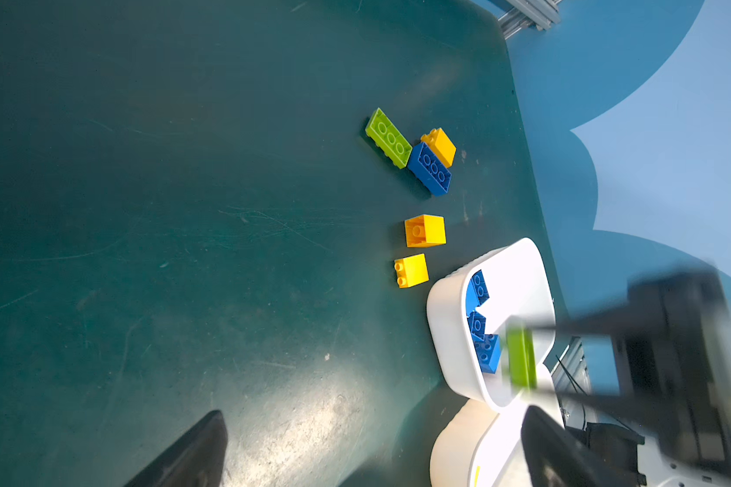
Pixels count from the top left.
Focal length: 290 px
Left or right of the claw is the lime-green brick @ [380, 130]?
right
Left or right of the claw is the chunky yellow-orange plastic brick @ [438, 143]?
right
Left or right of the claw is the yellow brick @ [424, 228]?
right
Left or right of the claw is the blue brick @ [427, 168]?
right
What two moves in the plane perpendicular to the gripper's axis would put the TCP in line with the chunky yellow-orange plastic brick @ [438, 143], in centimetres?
8.8 centimetres to the right / 3.2 centimetres up
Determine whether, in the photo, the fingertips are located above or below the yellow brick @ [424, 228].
below
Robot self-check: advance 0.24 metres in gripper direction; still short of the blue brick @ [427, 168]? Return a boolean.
true
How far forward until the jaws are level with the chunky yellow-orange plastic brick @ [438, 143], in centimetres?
33.2 centimetres
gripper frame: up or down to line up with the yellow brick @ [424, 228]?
down
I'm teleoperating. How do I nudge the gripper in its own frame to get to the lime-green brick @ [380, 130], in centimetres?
1.2 centimetres to the right / 5.0 centimetres up / 30.0 centimetres forward
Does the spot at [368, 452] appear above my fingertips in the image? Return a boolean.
false
